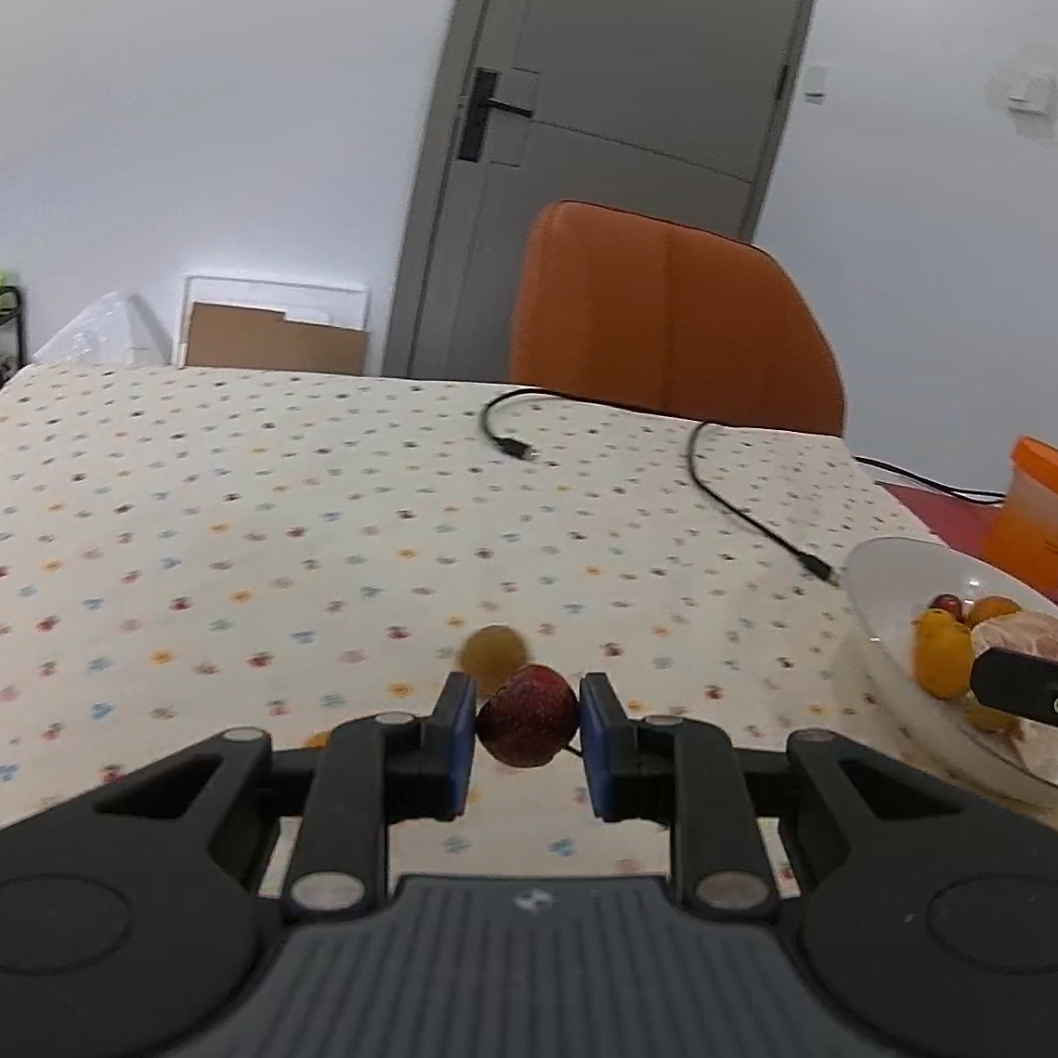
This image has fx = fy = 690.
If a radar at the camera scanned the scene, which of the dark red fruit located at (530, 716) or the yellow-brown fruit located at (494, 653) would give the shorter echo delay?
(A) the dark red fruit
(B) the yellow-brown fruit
A
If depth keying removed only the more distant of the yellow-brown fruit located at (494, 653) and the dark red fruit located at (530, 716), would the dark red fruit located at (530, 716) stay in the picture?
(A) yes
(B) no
A
